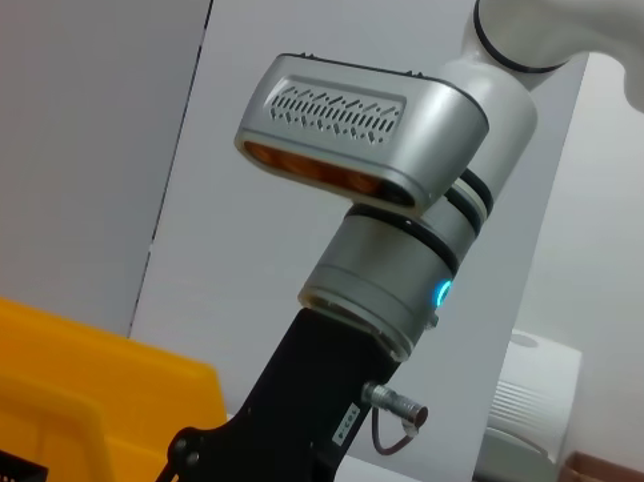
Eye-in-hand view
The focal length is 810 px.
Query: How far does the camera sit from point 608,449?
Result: Maybe 2.56m.
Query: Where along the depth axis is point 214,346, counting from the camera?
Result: The depth is 0.88m.
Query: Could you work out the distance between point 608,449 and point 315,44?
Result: Looks like 2.10m.
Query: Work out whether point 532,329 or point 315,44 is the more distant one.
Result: I'd go with point 532,329.
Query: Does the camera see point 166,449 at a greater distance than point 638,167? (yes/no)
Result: no
